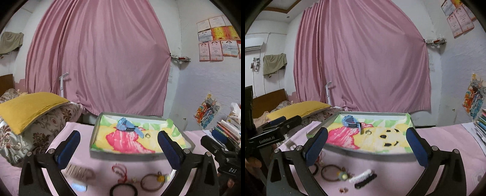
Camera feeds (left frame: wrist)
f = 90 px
Q1. What's the camera's distance to the blue watch at (x=126, y=125)? I need it in millimetres. Digits only.
A1. 338

Q2. What's the camera's distance to pixel (x=189, y=141)? I need it in millimetres. Digits only.
A2. 261

Q3. What's the camera's distance to the pink curtain at (x=97, y=67)? I need it in millimetres. Digits only.
A3. 1140

Q4. What's the camera's distance to the metal tray at (x=93, y=135)? I need it in millimetres. Digits only.
A4. 247

Q5. What's the camera's distance to pixel (x=54, y=51)? I need it in millimetres. Digits only.
A5. 935

Q6. What's the camera's distance to pixel (x=145, y=112)? I need it in millimetres. Digits only.
A6. 1334

Q7. When you look at this picture and think about how far things are from the camera, which would you say is nearer, pixel (x=169, y=92) or pixel (x=156, y=45)?
A7. pixel (x=156, y=45)

